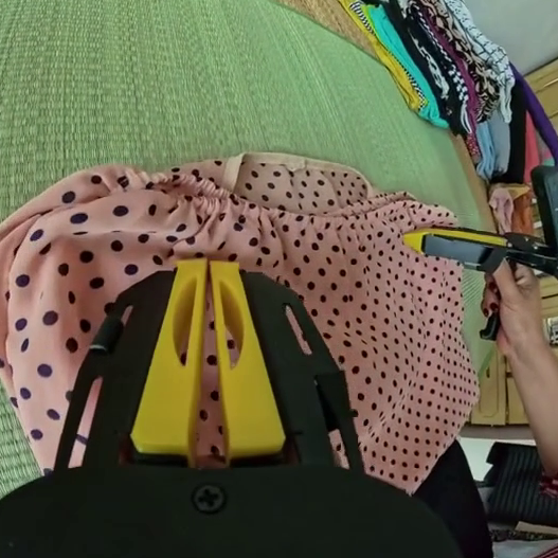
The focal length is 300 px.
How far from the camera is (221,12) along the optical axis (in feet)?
0.983

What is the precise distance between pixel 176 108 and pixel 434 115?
27.88 inches

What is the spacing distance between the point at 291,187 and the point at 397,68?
2.140ft

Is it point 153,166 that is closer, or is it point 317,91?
point 153,166

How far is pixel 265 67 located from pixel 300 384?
386mm

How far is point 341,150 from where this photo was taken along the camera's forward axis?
38.4 centimetres

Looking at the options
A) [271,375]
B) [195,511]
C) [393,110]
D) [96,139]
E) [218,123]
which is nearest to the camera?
[195,511]

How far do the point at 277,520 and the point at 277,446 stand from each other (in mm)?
20

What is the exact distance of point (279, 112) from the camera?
1.040ft

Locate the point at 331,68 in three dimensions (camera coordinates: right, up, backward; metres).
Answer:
(0.109, 0.359, -0.441)

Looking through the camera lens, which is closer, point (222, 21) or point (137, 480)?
point (137, 480)

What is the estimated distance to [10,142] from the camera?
0.132 metres

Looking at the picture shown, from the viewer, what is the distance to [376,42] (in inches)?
25.24

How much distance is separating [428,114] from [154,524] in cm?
87.2

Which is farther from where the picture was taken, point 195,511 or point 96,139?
point 96,139

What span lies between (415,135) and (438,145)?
197mm

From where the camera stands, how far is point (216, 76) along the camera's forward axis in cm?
26.7

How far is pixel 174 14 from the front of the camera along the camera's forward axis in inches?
9.76

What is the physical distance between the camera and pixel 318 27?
1.536 feet

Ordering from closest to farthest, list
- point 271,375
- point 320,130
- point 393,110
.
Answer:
point 271,375 < point 320,130 < point 393,110

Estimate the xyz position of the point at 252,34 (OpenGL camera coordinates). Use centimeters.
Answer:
(-1.8, 33.5, -32.7)

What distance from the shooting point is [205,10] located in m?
0.282

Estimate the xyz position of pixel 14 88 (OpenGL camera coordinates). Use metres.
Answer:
(-0.191, 0.149, -0.134)
